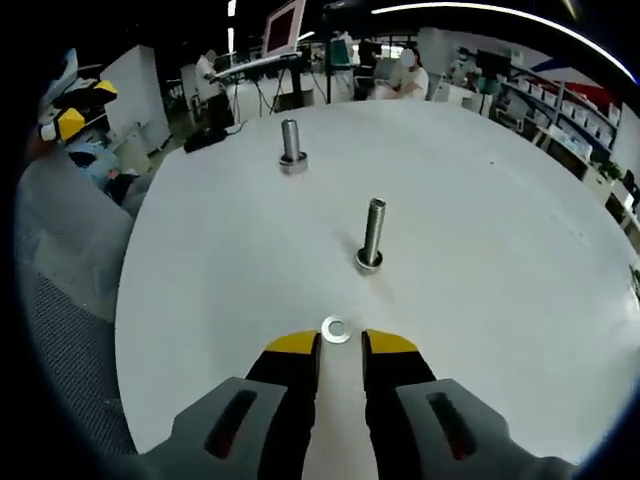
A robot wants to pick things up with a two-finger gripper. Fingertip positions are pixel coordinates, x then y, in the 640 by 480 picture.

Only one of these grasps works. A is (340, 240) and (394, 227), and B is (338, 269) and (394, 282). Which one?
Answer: A

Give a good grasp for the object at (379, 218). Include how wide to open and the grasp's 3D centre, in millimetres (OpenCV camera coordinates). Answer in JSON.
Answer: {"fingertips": [[334, 234], [408, 248]], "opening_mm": 49, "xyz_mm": [24, 2, 136]}

